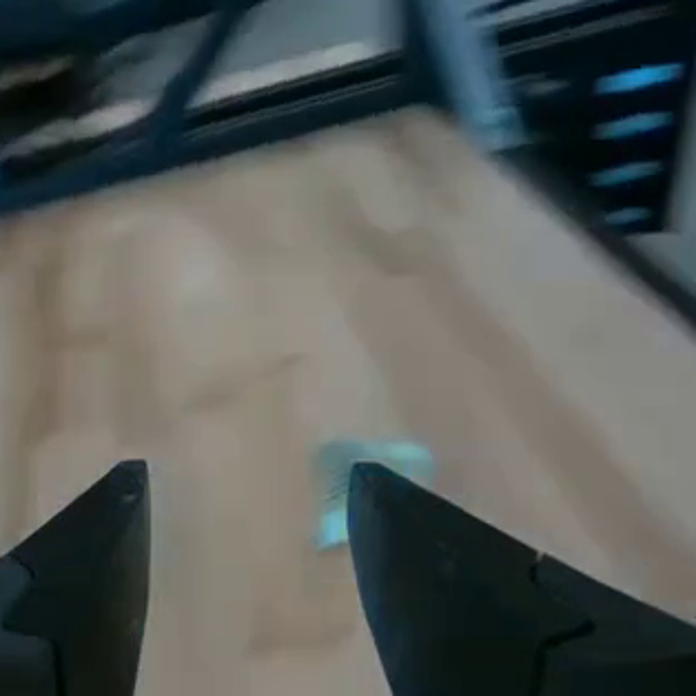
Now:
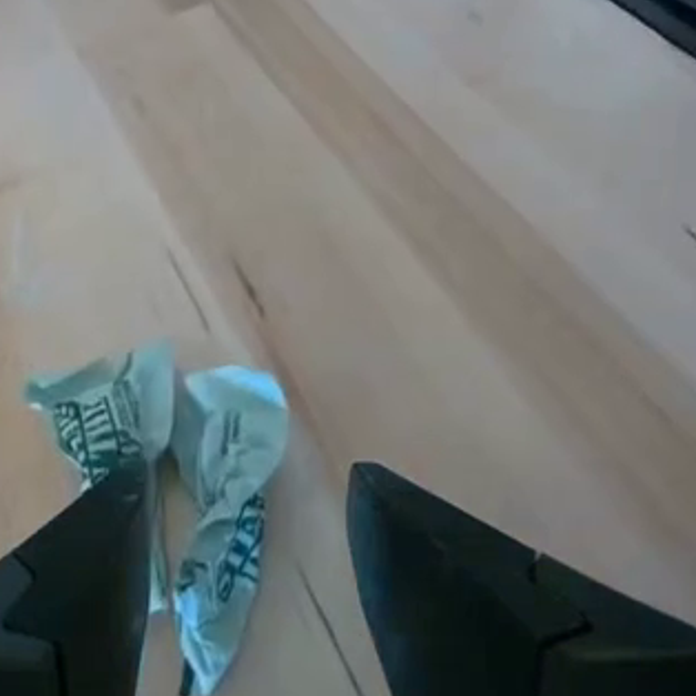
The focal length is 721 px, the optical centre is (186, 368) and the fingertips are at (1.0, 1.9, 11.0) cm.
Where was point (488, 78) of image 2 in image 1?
[561, 317]
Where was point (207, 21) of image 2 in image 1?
[410, 283]
